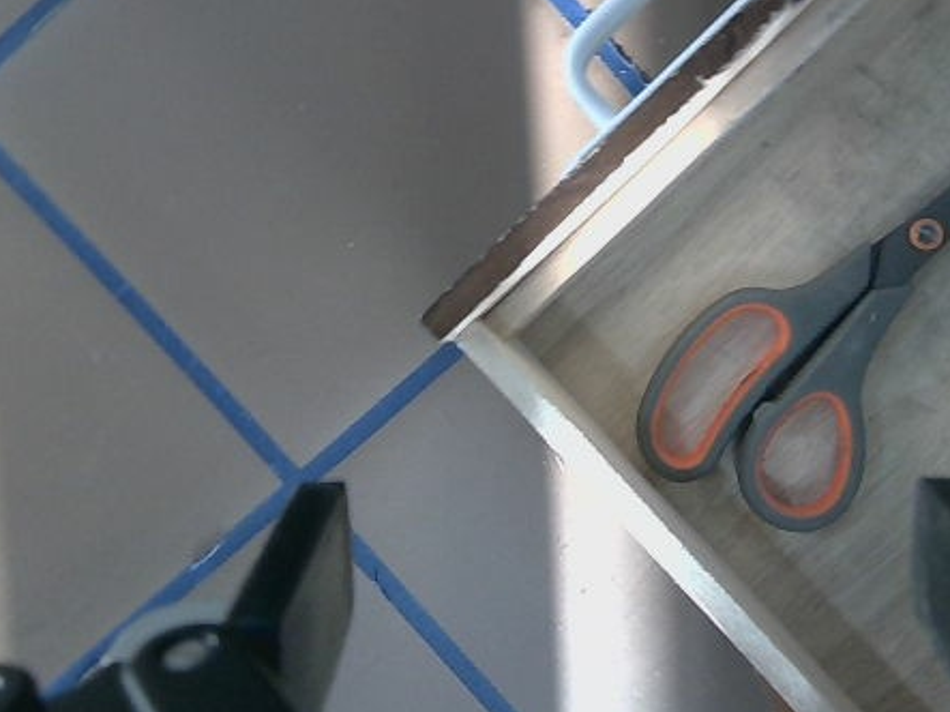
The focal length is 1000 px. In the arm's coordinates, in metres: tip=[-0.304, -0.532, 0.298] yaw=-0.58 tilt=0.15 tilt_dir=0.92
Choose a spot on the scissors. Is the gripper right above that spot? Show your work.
Scissors: pixel (764, 372)
Spot straight below the gripper: (602, 342)
Offset right in the image ~ 0.052 m
Offset up in the image ~ -0.009 m
Image right, in the arm's axes = (cos(yaw), sin(yaw)) = (cos(-0.58), sin(-0.58)) = (0.836, -0.548)
Image up, in the arm's axes = (-sin(yaw), cos(yaw)) = (0.548, 0.836)
Move = offset right * image right + offset up * image up = 0.052 * (0.836, -0.548) + (-0.009) * (0.548, 0.836) = (0.039, -0.036) m
New position = tip + move = (-0.304, -0.532) + (0.039, -0.036) = (-0.265, -0.568) m
Length of the move = sqrt(0.039**2 + (-0.036)**2) = 0.053 m
Lined up (within 0.02 m)? 0.053 >= 0.02, so no
